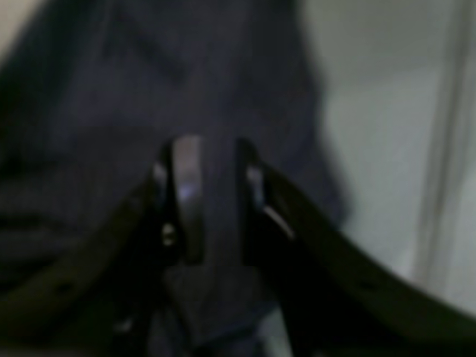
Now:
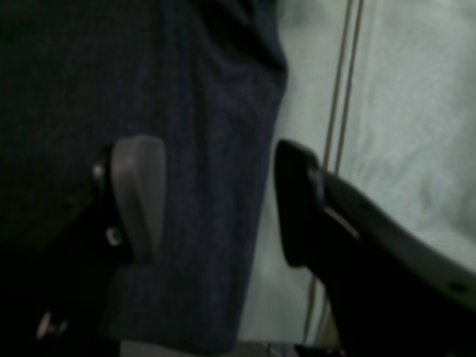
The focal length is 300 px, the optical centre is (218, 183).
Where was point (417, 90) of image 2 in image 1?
out of view
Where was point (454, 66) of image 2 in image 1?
out of view
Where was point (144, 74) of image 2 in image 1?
out of view
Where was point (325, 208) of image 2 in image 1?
on the gripper
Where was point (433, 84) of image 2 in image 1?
out of view
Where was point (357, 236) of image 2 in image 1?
on the gripper
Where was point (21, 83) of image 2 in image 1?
out of view
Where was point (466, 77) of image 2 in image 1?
out of view
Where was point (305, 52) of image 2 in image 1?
out of view
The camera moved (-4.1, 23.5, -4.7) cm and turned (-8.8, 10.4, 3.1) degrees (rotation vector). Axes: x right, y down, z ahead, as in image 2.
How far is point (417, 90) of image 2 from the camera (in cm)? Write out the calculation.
In image 1: out of view, so can't triangulate
Depth ≈ 21.5 cm
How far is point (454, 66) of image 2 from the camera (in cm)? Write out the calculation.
In image 1: out of view, so can't triangulate
Depth ≈ 21.9 cm
